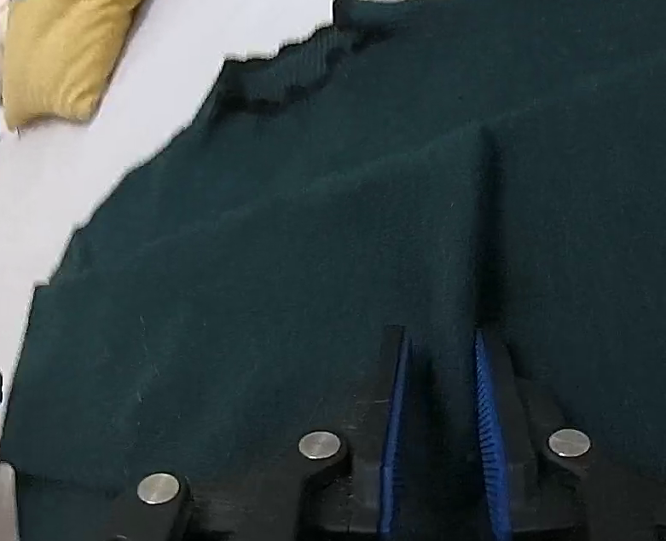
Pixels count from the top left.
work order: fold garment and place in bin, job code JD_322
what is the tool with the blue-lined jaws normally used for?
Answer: it's a gripper, used for grasping and holding things.
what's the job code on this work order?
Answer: the job code is JD_322.
How far away does the dark green knitted garment at [622, 216] sit from the point where this was shot? Report lengths in inches. Digits only.
Answer: 4.5
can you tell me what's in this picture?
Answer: a black gripper with blue pads on its jaws is over a dark green knitted garment on a white surface, with something yellow and fabric-like in the top left corner.
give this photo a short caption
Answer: gripper over a dark green knit garment
